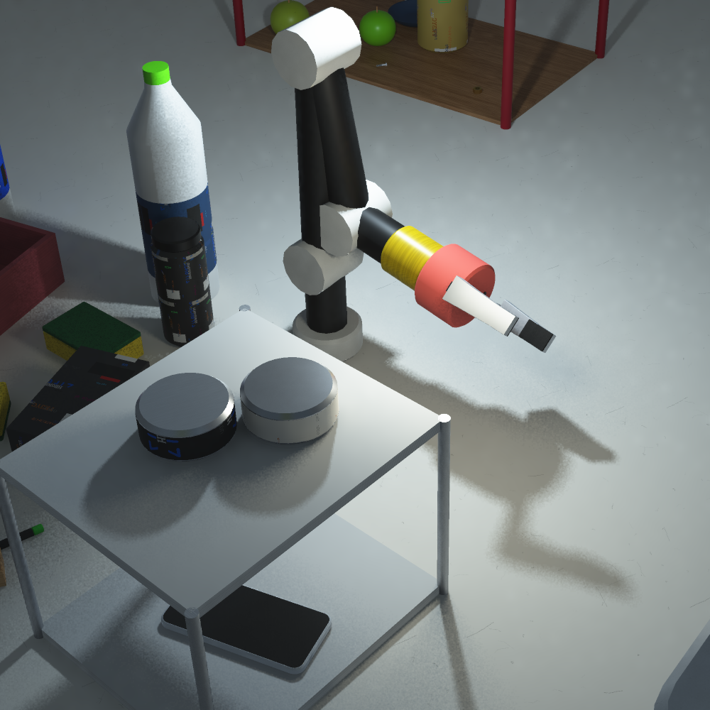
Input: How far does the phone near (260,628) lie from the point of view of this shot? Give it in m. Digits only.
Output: 1.26
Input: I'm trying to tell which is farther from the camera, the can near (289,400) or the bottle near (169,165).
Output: bottle
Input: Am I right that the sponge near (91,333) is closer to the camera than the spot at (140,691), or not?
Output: No.
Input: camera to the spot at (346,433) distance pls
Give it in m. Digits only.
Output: 1.17
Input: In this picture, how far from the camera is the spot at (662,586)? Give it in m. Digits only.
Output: 1.31
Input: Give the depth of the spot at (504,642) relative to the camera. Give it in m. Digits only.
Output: 1.26
